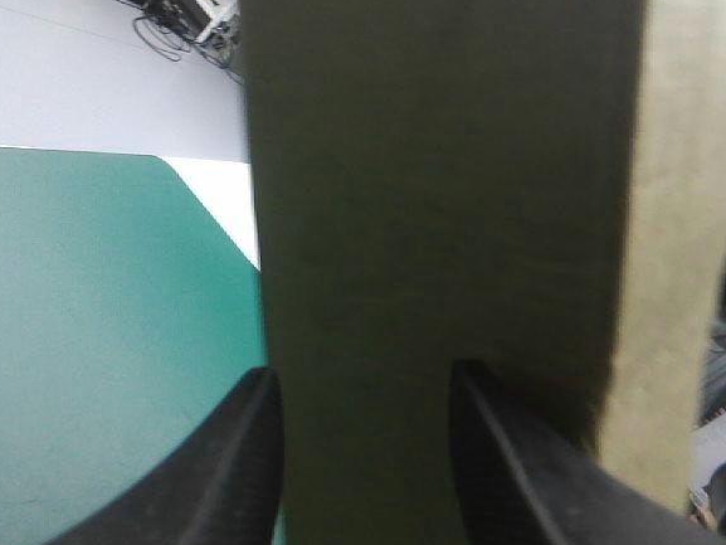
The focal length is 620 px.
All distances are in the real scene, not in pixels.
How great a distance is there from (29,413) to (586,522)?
511 millimetres

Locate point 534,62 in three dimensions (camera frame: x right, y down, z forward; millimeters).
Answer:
(28, -34, 100)

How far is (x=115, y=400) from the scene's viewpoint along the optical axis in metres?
0.56

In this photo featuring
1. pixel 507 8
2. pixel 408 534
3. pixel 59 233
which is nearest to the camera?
pixel 507 8

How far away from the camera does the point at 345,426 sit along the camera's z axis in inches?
5.66

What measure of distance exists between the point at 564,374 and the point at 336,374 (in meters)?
0.05

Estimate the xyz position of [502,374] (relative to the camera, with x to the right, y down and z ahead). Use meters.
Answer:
(0.026, 0.019, 0.116)

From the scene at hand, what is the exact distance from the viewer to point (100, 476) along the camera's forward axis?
1.633 ft

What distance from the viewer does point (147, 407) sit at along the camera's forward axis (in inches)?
22.90

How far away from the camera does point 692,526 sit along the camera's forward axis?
6.6 cm

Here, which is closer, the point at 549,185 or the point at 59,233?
the point at 549,185

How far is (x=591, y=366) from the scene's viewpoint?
10.8 cm

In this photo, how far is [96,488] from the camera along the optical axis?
0.49 meters

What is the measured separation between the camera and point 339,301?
136 mm

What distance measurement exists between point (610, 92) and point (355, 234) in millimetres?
56

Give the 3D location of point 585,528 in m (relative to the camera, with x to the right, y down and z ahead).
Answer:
(0.023, 0.026, 0.067)

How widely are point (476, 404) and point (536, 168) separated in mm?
40

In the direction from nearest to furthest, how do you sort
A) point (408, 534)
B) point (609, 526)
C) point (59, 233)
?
point (609, 526) → point (408, 534) → point (59, 233)

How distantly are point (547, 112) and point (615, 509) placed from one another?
0.199ft

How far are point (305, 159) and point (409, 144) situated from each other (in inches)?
1.04

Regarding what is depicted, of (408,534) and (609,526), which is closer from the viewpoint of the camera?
(609,526)

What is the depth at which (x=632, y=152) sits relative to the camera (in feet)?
0.32
